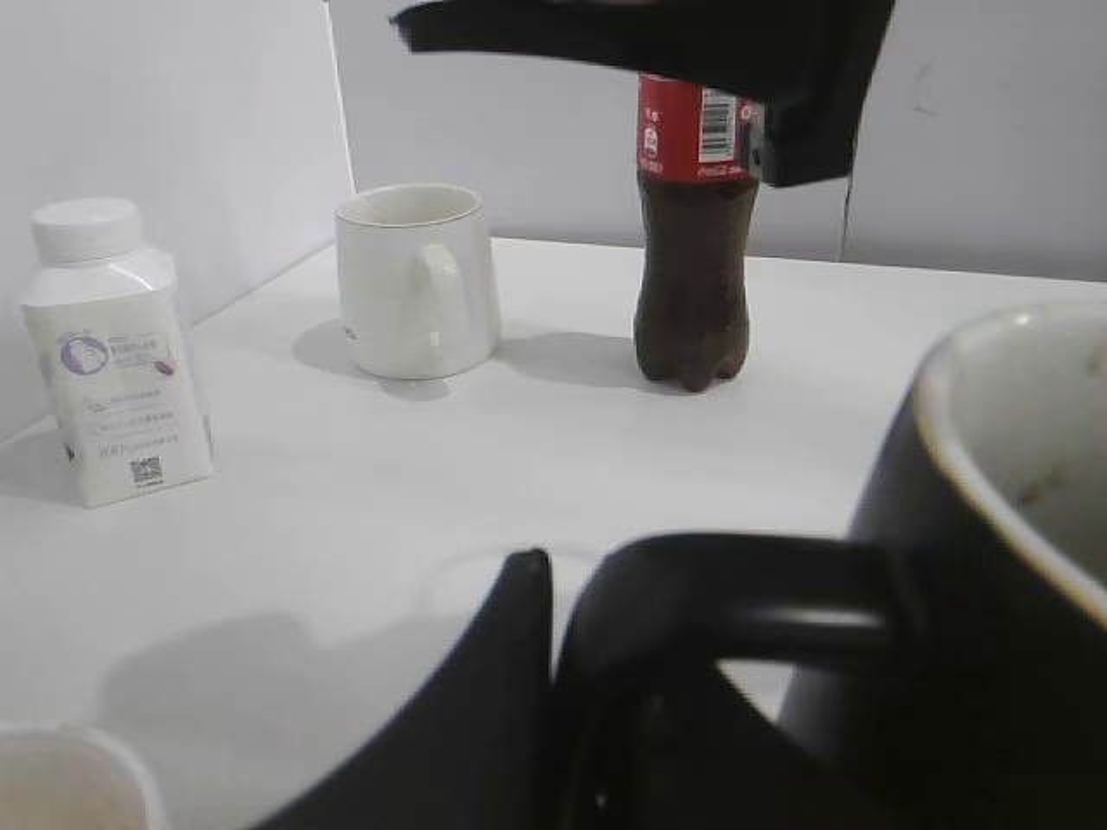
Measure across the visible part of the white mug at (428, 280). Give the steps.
True size ≈ 8.7 cm
Opposite edges: (340, 291), (494, 272)
Size in the image = √((494 - 340)² + (291 - 272)²) = 155 px
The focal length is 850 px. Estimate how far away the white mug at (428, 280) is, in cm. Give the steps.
Depth = focal length · true size / size in the image = 850 · 8.7 / 155 = 47.7 cm
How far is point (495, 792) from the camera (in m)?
0.065
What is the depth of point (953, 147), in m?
0.610
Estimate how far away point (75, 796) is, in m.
0.165
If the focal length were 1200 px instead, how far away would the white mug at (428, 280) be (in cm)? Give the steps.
Depth = focal length · true size / size in the image = 1200 · 8.7 / 155 = 67.4 cm
